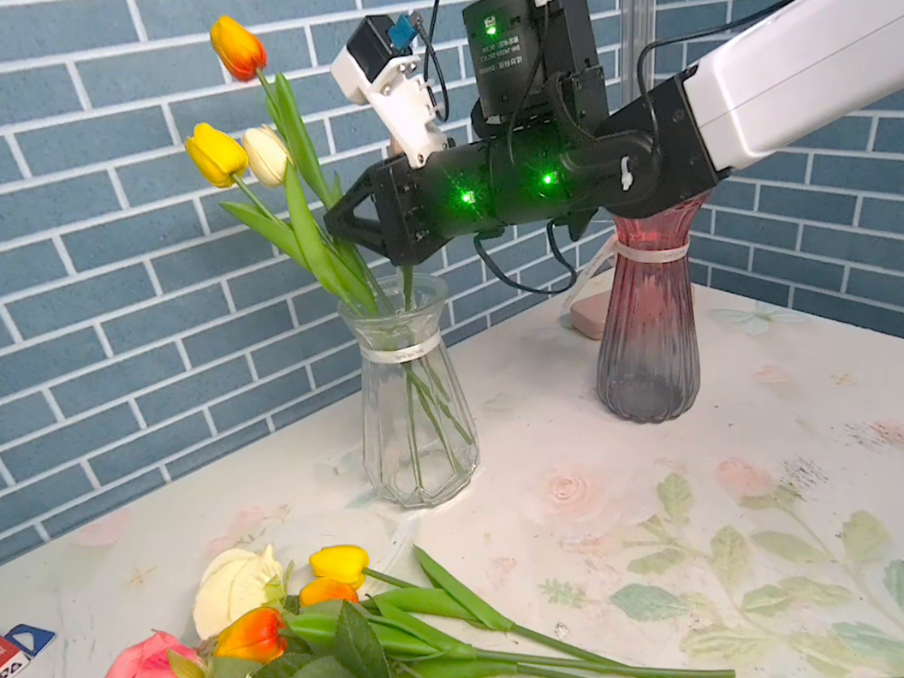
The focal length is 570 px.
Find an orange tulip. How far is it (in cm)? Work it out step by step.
Location: (250, 640)
Endpoints: (218, 635), (282, 635)
Apparent size = 282 - 218 = 64 px
True size ≈ 4.1 cm
Distance from the camera = focal length · true size / apparent size = 570 · 4.1 / 64 = 36.5 cm
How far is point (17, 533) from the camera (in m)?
0.563
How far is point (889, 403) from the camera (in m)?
0.557
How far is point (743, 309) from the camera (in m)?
0.748
